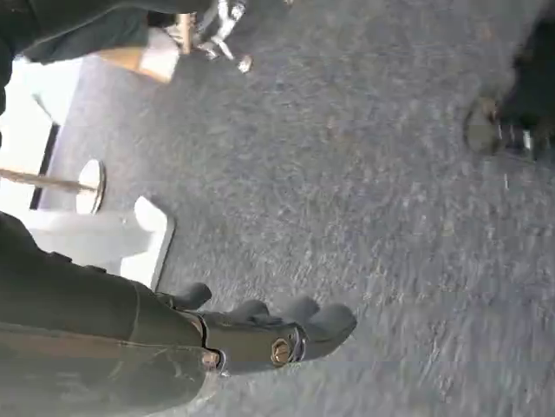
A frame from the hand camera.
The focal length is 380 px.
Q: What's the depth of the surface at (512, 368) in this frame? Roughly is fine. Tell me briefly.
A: Depth: 0.44 m.
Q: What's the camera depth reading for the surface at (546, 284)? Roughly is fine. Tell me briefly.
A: 0.43 m.
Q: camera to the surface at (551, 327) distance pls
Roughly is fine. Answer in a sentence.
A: I'd say 0.42 m.
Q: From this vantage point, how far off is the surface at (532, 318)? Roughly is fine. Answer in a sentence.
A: That's 0.43 m.
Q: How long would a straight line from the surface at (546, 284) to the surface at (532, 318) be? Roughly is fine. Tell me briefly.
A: Around 0.04 m, point to point.
